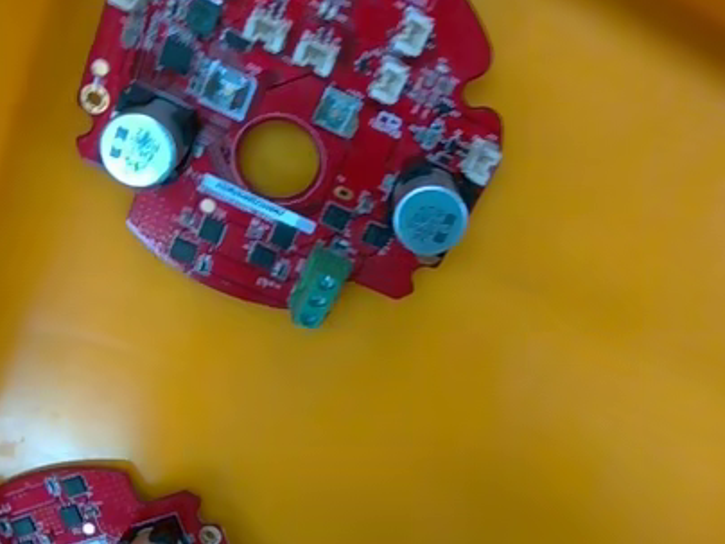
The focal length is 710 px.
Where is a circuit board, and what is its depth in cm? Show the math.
Pixel: (358, 35)
Endpoints: (101, 19), (487, 184)
Size in the image = sqrt((487 - 101)^2 + (184 - 19)^2) = 420 px
Actual size ≈ 8.9 cm
Distance = focal length * actual size / size in the image = 710 * 8.9 / 420 = 15.0 cm
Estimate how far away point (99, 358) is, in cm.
18.4
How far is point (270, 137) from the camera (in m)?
0.163
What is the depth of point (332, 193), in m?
0.166
